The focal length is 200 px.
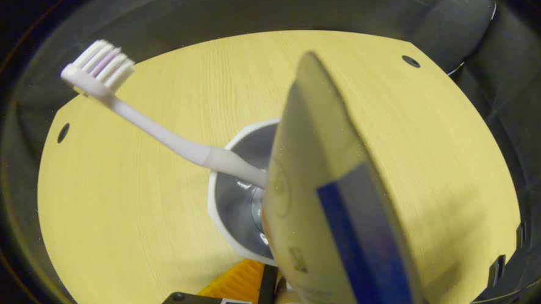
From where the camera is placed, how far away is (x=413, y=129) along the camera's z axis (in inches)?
10.29

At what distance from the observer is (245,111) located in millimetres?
278

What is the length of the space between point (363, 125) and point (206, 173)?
0.233 m

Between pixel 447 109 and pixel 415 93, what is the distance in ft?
0.323

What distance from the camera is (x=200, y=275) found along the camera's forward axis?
178 mm

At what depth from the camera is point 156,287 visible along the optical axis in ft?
0.542

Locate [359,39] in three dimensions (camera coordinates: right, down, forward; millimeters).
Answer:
(218, -339, 392)

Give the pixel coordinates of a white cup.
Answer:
(216, 187)

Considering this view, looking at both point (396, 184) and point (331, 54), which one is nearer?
point (396, 184)

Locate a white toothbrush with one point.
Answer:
(154,126)

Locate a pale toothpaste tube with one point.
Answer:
(337,217)

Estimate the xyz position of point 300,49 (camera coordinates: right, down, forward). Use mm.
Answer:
(57, -247, 355)

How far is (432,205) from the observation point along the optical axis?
201 millimetres

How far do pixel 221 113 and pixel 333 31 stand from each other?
1.314ft

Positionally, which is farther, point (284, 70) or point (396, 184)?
point (284, 70)

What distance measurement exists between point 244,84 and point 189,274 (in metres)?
0.323

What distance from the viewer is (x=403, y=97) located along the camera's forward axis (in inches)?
11.60

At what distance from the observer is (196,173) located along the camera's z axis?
0.780 feet

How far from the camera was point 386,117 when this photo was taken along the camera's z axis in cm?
27.1

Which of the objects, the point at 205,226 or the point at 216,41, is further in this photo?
the point at 216,41
